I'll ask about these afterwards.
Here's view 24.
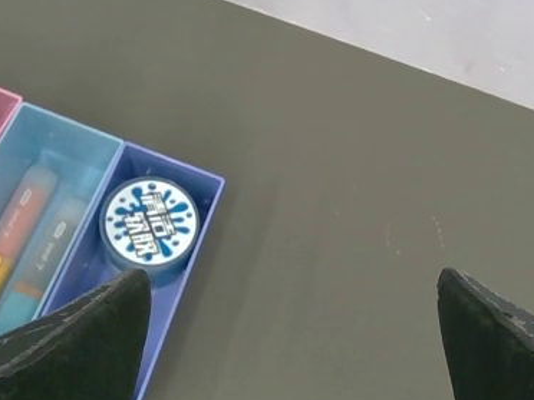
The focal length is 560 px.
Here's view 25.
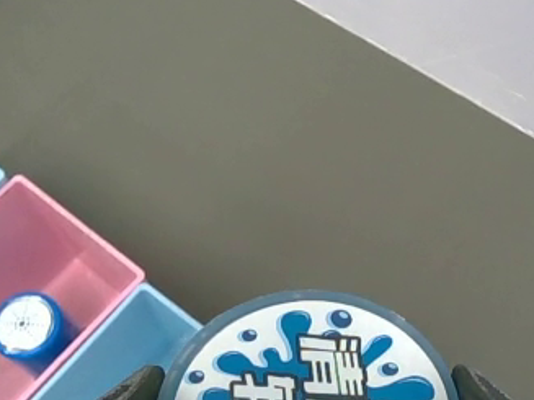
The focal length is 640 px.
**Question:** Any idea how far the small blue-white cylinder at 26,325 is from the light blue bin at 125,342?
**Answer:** 3.7 cm

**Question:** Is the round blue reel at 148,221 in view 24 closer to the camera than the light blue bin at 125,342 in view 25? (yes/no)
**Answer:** no

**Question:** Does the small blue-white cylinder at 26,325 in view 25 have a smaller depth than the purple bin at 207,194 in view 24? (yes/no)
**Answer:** yes

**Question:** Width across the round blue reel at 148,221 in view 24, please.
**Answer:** 6.3 cm

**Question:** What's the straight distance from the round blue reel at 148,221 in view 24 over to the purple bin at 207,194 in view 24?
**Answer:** 5.4 cm

